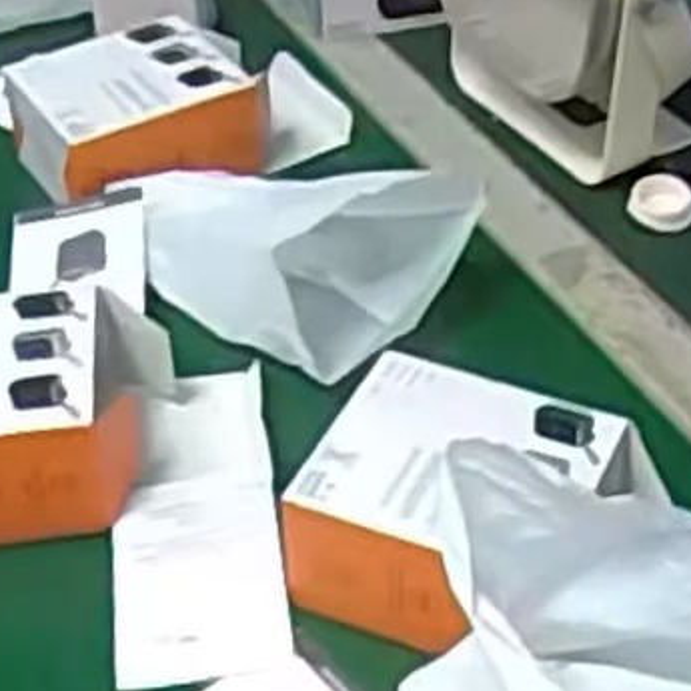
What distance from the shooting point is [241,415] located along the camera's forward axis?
2.356 ft

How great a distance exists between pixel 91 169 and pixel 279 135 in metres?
0.143

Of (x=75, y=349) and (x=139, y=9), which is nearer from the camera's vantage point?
(x=75, y=349)

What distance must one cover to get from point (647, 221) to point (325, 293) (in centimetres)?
18.3

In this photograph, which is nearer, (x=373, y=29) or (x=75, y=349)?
(x=75, y=349)

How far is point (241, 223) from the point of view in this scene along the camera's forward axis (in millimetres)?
752

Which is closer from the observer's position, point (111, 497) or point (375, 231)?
point (111, 497)

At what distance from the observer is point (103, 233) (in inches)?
31.81

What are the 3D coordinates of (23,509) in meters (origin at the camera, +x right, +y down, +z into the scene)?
(-0.138, 0.070, 0.660)

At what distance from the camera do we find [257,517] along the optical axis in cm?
66.7

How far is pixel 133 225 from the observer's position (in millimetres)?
811

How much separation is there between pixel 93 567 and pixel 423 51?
462mm

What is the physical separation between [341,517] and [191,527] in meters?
0.095

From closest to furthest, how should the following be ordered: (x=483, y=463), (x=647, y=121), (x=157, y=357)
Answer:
(x=483, y=463)
(x=157, y=357)
(x=647, y=121)

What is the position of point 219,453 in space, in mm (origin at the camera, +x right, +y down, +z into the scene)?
(-57, 49, 698)

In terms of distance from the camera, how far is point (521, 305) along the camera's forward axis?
0.783 metres

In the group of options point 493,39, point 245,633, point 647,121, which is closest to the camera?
point 245,633

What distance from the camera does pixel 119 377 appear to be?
72.2 centimetres

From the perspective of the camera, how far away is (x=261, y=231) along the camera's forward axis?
73.4 cm

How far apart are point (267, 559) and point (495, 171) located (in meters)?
0.327

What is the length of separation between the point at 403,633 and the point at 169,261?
0.866ft

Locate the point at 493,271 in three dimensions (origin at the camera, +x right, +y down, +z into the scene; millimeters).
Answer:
(78, -39, 792)

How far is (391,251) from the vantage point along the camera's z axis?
0.787m
